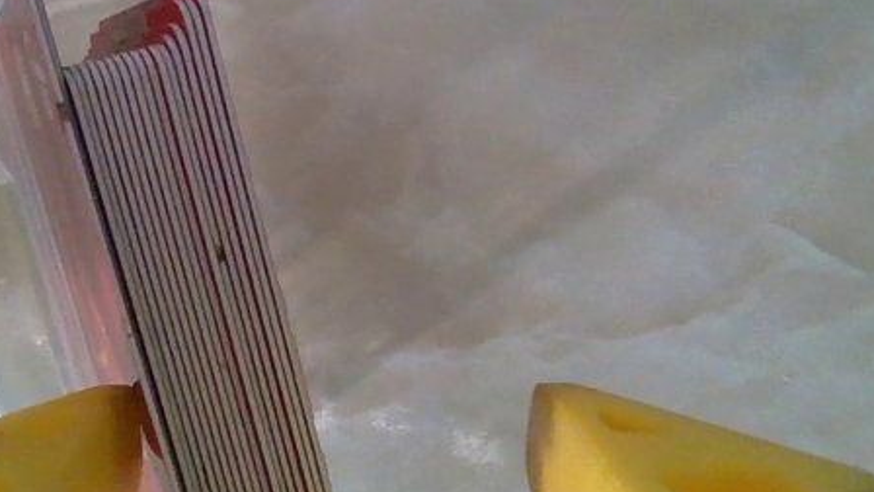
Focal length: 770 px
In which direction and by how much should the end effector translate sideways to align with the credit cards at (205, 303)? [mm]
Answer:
14 mm to the left
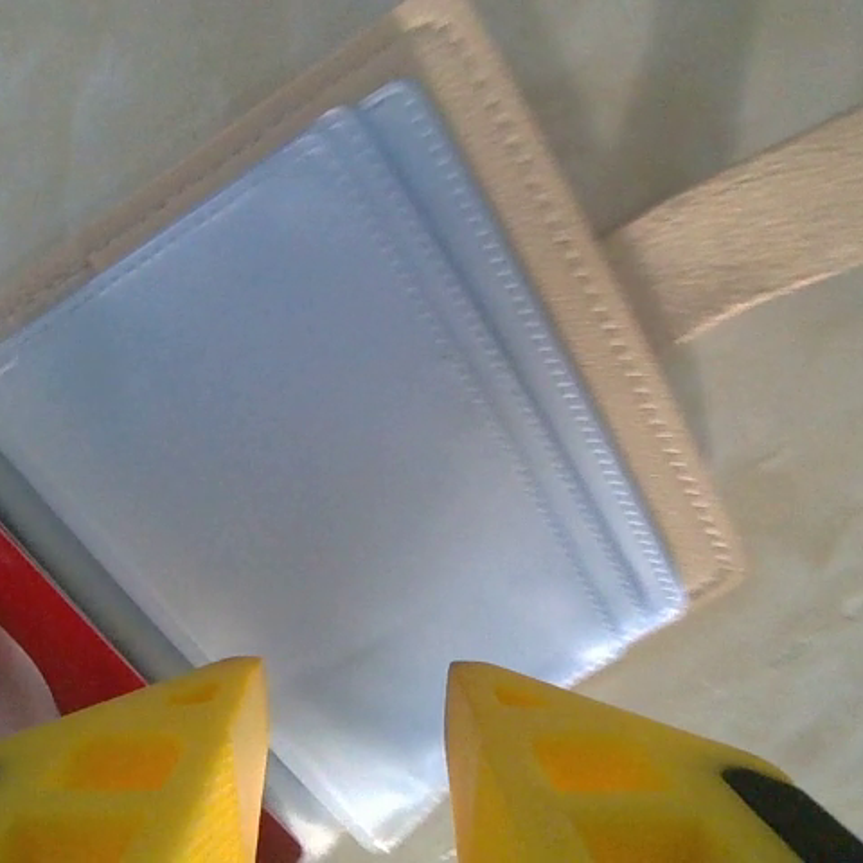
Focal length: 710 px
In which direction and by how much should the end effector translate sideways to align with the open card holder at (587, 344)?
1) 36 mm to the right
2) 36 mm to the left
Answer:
1
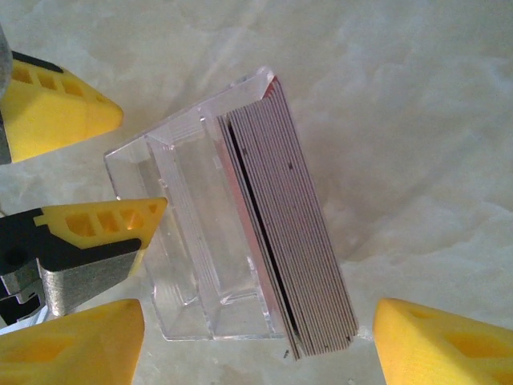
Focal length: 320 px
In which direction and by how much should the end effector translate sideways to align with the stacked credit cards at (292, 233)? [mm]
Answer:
11 mm to the right
